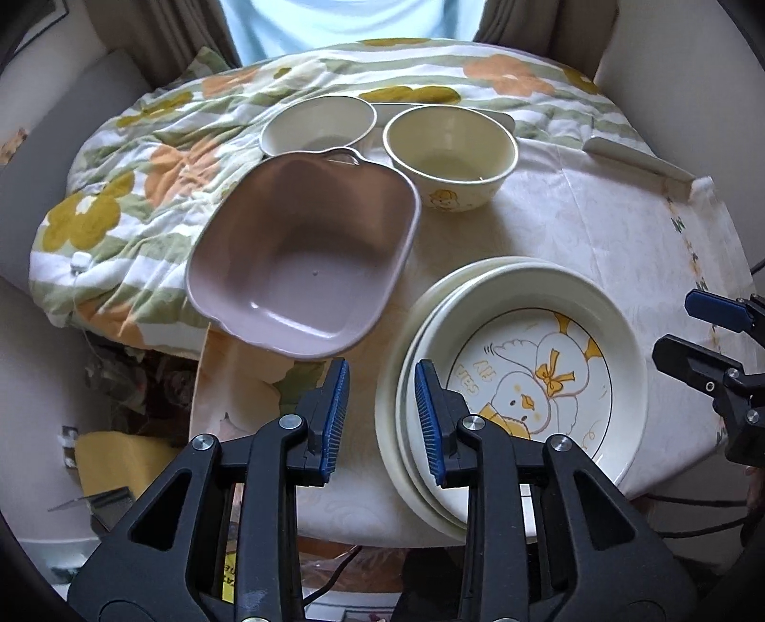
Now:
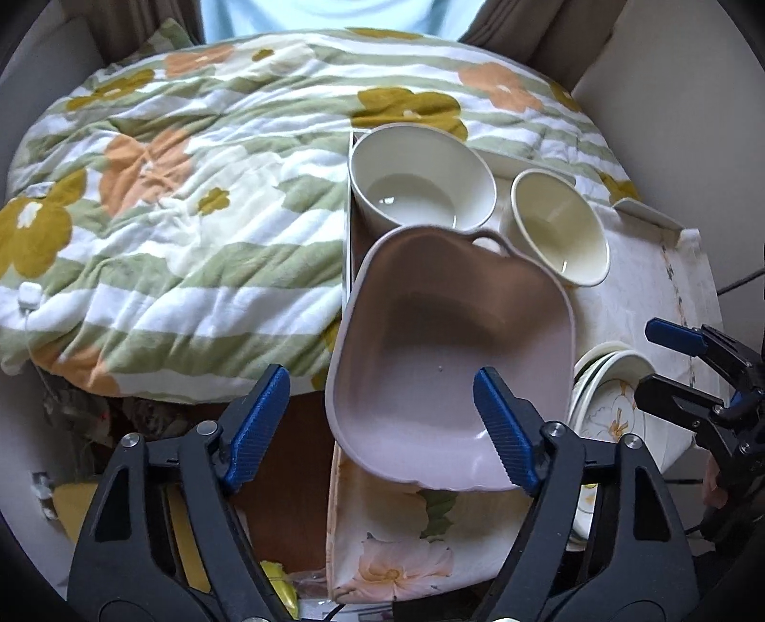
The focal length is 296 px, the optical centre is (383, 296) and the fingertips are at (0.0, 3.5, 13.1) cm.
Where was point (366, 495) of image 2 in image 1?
[234, 378]
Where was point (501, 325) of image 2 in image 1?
[378, 238]
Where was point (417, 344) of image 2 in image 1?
[302, 255]
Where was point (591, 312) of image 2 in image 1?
[526, 241]
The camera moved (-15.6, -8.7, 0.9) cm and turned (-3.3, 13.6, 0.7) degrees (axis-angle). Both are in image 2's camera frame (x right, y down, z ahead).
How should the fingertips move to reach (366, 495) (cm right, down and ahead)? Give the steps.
Match in image 1: (234, 378)
Lens distortion: too large to triangulate
Depth ≈ 17.0 cm
Right of the camera ≈ -1.2 cm
Down from the camera ≈ 13.8 cm
Offset = (right, down, depth) − fingertips = (-1.2, 13.8, 17.0) − (0.0, 3.5, 13.1) = (-1.2, 10.3, 3.9) cm
Is that point where the fingertips would close? no
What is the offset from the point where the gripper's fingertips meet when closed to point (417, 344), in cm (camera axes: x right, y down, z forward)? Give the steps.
Match in image 1: (302, 255)
Lens distortion: small
Corrected for the turn = (302, 255) rotated by (3.3, -13.6, -0.7) degrees = (218, 234)
Parallax in x = 218 − 417 = -199 px
Pixels from centre = 218 − 383 = -165 px
Depth = (focal length × move right − pixels from centre × move ahead) / parallax = (296 × (-15.6) − (-165) × 0.9) / (-199) = (-4617.6 − (-148.5)) / (-199) = -4469.1 / (-199) = 22.5 cm
Right of the camera = (x − centre x) × depth / focal length = (417 − 383) × 22.5 / 296 = 2.6 cm
Down from the camera = (y − centre y) × depth / focal length = (344 − 296) × 22.5 / 296 = 3.6 cm
Offset = (right, down, depth) − fingertips = (2.6, 3.6, 22.5) − (0.0, 3.5, 13.1) = (2.6, 0.1, 9.4) cm
Is that point where the fingertips would close? no
